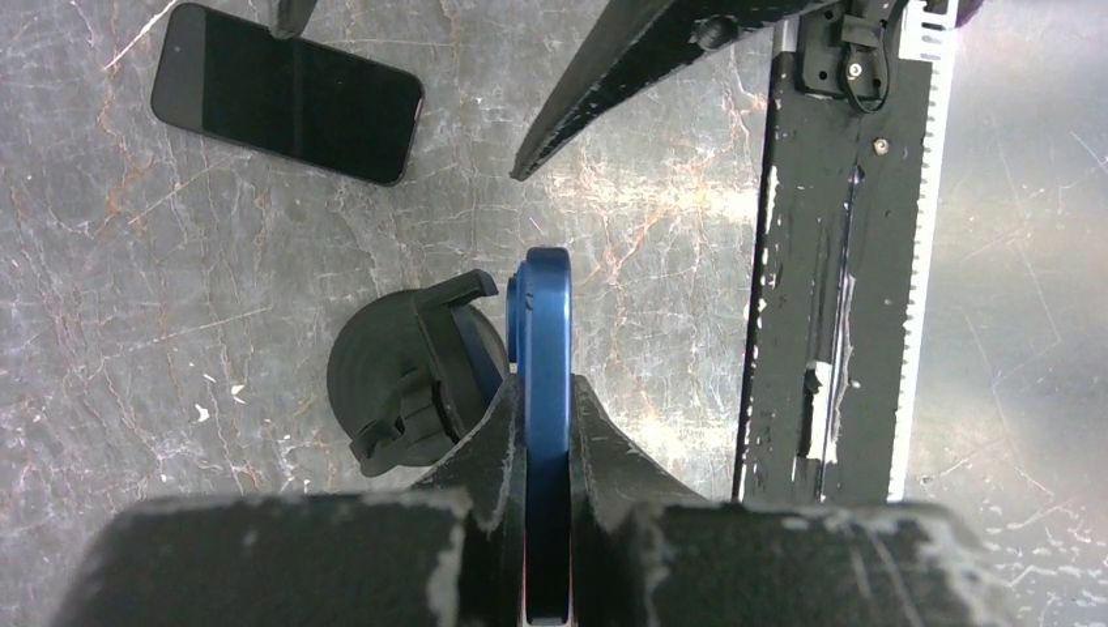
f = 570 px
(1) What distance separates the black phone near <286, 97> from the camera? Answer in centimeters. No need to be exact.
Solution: 33
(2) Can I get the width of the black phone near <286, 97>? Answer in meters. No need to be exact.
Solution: 0.07
